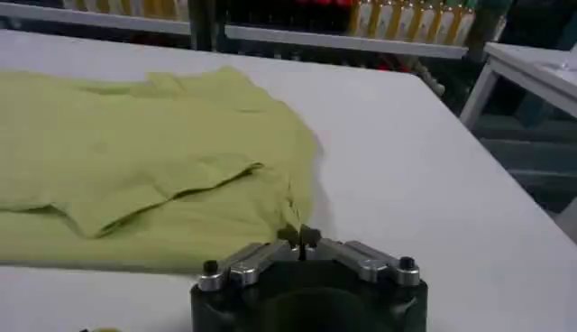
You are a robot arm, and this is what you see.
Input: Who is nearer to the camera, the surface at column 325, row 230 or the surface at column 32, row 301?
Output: the surface at column 32, row 301
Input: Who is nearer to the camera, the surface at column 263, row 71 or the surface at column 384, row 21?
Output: the surface at column 263, row 71
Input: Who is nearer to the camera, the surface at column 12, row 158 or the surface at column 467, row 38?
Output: the surface at column 12, row 158
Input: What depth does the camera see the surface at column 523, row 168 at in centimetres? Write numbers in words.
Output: one hundred seventy-four centimetres
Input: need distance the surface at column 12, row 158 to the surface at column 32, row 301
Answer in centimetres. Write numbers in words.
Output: seventeen centimetres
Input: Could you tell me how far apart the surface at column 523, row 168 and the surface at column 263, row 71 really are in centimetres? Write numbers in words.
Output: one hundred eighty-six centimetres
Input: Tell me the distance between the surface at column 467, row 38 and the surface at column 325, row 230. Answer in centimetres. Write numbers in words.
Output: one hundred fifteen centimetres
